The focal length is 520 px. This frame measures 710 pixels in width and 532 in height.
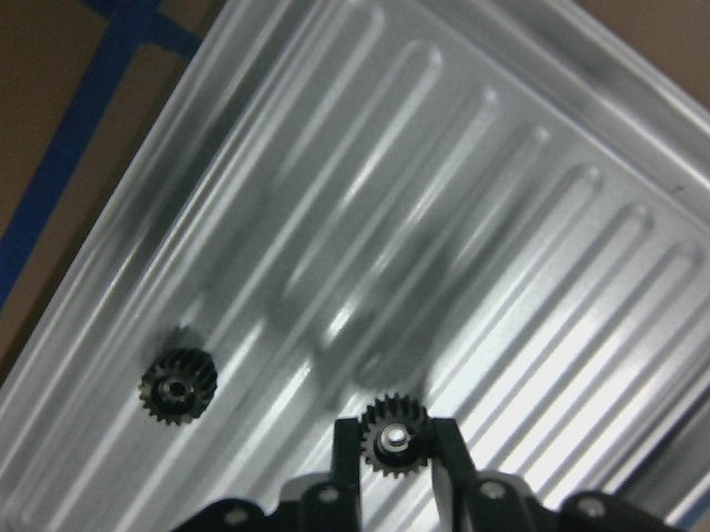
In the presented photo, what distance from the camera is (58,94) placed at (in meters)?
0.15

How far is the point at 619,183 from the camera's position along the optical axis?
156mm

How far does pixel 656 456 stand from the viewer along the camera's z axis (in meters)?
0.17

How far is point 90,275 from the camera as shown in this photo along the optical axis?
16.1cm

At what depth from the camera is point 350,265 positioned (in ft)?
0.53

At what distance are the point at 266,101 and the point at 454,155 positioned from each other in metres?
0.06

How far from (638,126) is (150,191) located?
147 millimetres

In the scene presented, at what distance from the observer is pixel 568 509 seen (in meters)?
0.10

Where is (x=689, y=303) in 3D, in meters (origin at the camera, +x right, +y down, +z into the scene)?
(0.105, 0.012, 0.163)

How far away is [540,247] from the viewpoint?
16.0cm

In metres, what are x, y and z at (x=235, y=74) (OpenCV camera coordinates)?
(-0.035, -0.055, 0.149)

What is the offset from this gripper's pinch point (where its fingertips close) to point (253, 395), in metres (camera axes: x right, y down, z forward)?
(-0.046, -0.015, 0.009)

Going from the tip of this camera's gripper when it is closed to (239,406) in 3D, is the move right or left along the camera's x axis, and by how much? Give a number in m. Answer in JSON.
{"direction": "left", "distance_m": 0.051}

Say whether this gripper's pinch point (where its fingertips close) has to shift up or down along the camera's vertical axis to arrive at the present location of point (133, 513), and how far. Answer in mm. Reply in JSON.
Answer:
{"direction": "down", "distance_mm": 28}

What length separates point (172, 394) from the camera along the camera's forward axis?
159 mm

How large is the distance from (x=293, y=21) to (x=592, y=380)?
14.5 centimetres

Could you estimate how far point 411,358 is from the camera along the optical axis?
6.56 inches

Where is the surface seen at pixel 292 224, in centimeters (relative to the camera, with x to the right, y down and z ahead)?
(-2.0, -1.3, 15.8)

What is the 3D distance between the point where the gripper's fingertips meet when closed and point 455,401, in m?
0.03

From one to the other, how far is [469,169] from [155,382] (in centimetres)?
11.5

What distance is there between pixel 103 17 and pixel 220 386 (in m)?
0.12

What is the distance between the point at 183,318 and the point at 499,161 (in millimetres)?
110
